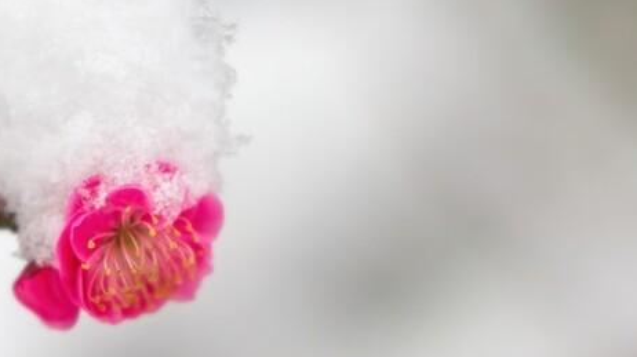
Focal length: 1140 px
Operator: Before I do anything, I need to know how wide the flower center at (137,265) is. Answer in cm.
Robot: Approx. 1.3cm
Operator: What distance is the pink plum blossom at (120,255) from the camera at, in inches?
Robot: Approx. 5.1in
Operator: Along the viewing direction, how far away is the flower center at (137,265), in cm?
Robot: Approx. 13.2cm
